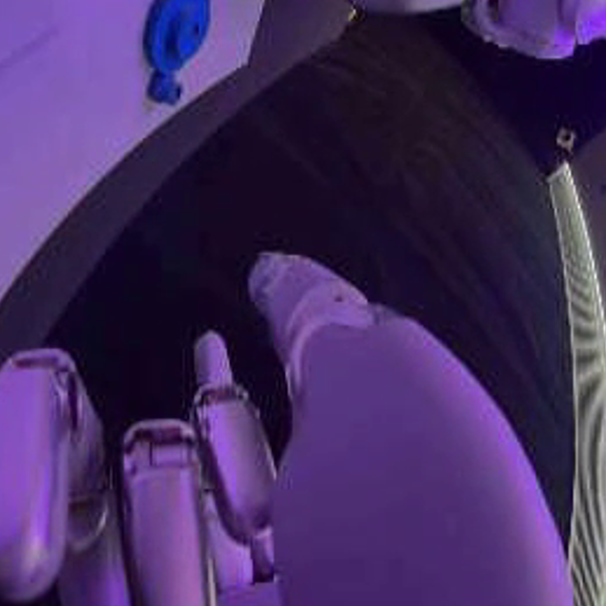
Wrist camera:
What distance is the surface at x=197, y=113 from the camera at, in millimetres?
~332 mm.
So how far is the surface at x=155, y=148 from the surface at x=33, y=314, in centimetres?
~17 cm.
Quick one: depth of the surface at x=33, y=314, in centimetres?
~21 cm.
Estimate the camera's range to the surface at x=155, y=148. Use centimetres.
~29 cm.
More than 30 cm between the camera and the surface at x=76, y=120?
Nope.
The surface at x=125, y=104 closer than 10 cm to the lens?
Nope.
